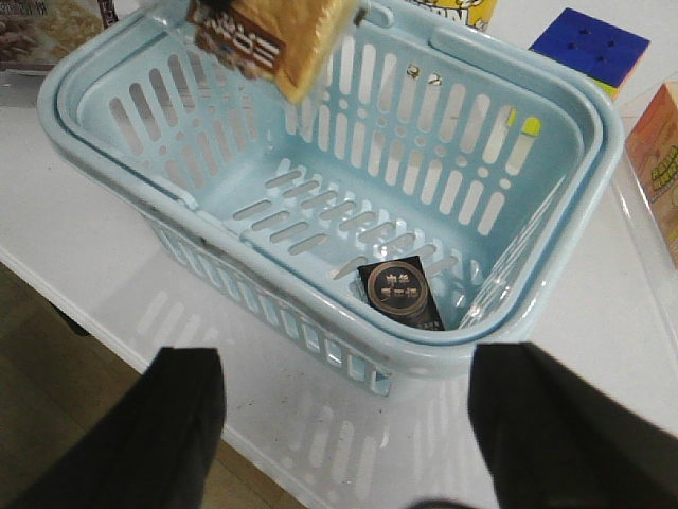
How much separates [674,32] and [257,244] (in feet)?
2.179

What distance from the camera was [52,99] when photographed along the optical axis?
308 mm

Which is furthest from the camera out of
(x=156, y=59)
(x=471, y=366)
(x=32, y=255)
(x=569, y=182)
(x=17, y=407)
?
(x=17, y=407)

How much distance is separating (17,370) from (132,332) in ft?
3.163

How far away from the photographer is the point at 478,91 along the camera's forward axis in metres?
0.362

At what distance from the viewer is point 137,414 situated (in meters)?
0.088

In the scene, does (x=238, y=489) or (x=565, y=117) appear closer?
(x=565, y=117)

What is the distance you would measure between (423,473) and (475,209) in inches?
8.25

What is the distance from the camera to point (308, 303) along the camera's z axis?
246 mm

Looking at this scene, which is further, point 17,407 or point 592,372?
point 17,407

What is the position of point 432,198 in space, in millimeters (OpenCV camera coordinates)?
(86, -38, 460)

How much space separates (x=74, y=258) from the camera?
18.31 inches

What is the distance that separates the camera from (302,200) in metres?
0.495

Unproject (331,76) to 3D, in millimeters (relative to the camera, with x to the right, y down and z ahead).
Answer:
(-4, -136, 432)

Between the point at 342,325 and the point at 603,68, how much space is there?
0.392 m

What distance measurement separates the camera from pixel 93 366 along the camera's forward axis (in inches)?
47.14

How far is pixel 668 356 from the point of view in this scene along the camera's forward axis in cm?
42.6

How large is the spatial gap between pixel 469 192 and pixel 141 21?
10.76 inches

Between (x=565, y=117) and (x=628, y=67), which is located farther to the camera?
(x=628, y=67)

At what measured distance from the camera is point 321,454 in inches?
14.99

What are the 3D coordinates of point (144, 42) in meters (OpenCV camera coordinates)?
(-0.128, -0.133, 0.353)

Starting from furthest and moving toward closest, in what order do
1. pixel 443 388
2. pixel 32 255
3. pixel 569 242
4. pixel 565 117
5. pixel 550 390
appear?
pixel 32 255 → pixel 443 388 → pixel 565 117 → pixel 569 242 → pixel 550 390

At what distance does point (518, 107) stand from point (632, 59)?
217mm
